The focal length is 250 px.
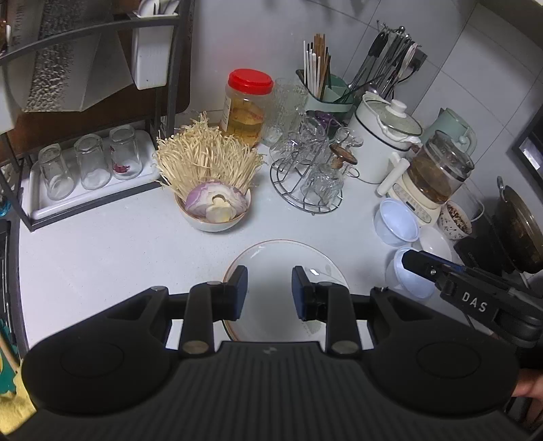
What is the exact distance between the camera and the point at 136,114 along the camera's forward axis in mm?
370

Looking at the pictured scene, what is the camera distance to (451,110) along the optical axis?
74.1 centimetres

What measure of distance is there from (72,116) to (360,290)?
1.896 feet

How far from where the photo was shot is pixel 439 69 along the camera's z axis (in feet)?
2.782

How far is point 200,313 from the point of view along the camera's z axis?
0.078 meters

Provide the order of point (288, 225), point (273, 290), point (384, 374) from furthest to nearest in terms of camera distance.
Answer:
point (288, 225)
point (273, 290)
point (384, 374)

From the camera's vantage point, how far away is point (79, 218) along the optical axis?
34.0 cm

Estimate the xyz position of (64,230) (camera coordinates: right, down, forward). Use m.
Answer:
(-0.343, 0.029, 0.318)

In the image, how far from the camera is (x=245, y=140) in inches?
21.31

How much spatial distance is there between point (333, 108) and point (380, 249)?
35.3 centimetres

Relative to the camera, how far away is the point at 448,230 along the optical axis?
589mm

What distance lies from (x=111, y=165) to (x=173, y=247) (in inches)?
8.02

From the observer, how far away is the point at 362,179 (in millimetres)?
634

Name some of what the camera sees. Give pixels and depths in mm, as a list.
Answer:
- red-lidded jar (246, 105): 476 mm

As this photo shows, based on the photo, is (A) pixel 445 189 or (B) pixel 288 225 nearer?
(B) pixel 288 225

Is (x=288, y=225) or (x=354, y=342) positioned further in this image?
(x=288, y=225)

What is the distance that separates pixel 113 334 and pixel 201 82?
528 mm

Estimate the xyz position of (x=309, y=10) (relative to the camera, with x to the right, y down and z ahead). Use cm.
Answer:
(8.7, -45.5, 43.2)
